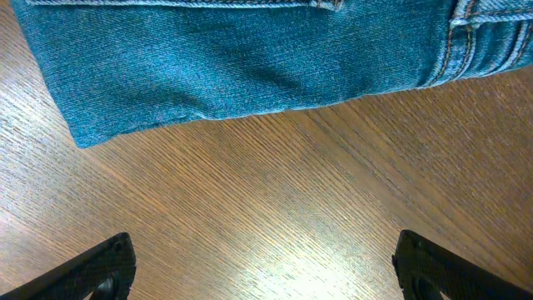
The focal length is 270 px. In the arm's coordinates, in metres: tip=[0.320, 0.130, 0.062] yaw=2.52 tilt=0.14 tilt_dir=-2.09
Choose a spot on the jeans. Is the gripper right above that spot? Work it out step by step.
Jeans: at (152, 63)
Spot straight below the gripper: (268, 168)
Gap right in the image ≈ -0.049 m
Gap up in the image ≈ 0.061 m
Image right, in the arm's axes = (cos(yaw), sin(yaw)) = (cos(2.52), sin(2.52)) = (-0.813, 0.582)
Image up, in the arm's axes = (-sin(yaw), cos(yaw)) = (-0.582, -0.813)
Move = gap right × image right + gap up × image up = -0.049 × (-0.813, 0.582) + 0.061 × (-0.582, -0.813) = (0.004, -0.078) m
Target = tip + move = (0.320, 0.130) + (0.004, -0.078) = (0.324, 0.052) m
Length of the move = √(0.004² + (-0.078)²) = 0.078 m
Lined up (within 0.02 m)? 0.078 ≥ 0.02, so no
